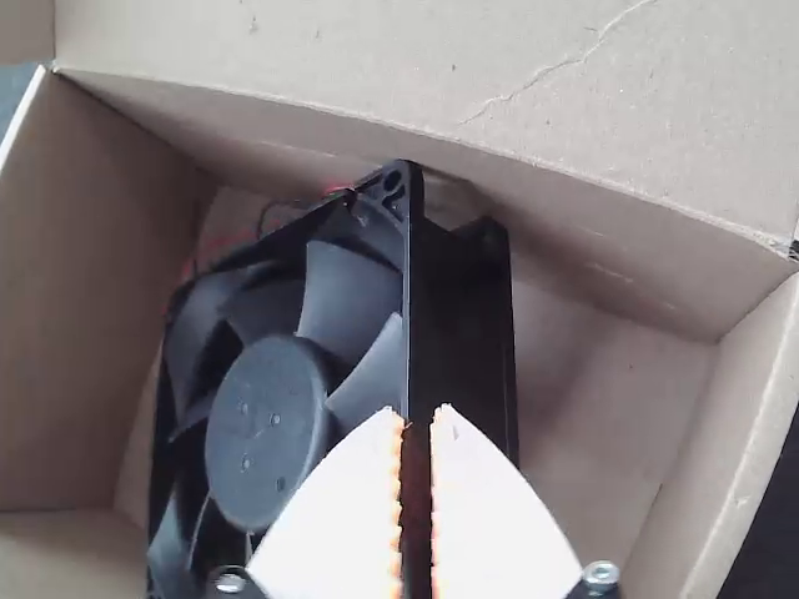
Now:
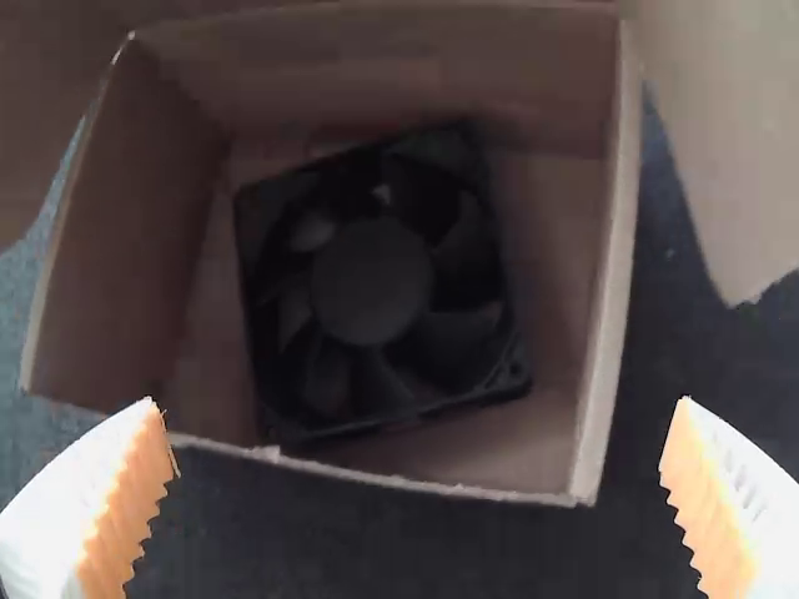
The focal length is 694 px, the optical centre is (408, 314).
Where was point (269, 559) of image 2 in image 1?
out of view
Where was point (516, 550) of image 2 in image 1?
out of view
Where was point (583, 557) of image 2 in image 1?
out of view
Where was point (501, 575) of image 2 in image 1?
out of view
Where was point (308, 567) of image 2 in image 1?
out of view
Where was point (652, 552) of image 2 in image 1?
out of view
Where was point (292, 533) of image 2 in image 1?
out of view
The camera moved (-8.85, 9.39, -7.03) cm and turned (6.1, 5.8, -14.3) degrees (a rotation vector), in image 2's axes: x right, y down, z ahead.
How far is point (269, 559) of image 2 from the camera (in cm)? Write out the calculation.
In image 1: out of view, so can't triangulate
Estimated depth ≈ 25.0 cm
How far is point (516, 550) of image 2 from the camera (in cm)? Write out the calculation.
In image 1: out of view, so can't triangulate
Estimated depth ≈ 23.5 cm
